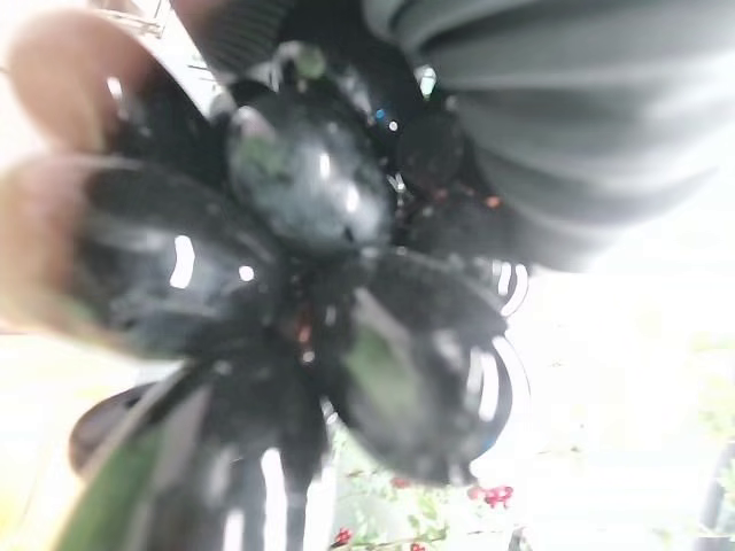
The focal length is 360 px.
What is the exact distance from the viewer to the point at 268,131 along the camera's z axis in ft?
0.20

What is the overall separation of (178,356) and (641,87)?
7.7 centimetres

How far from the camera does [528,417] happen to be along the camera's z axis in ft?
0.20

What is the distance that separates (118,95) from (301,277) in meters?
0.04

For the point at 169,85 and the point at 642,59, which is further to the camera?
the point at 169,85

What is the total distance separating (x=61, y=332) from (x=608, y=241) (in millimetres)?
95

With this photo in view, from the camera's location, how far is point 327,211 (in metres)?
0.06

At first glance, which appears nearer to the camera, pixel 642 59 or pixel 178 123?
pixel 642 59

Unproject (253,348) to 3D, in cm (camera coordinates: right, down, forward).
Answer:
(-2.1, 0.9, 6.1)

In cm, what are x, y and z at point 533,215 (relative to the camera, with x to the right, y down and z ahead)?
(2.9, -1.5, 6.6)

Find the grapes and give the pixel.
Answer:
(311, 195)

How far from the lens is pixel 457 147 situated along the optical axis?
0.231ft

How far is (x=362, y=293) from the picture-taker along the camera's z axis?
61mm

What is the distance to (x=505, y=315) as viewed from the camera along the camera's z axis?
0.07 metres

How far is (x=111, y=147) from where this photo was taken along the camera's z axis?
0.06 metres

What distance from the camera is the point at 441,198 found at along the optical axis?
0.234ft

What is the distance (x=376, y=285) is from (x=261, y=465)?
0.03 m
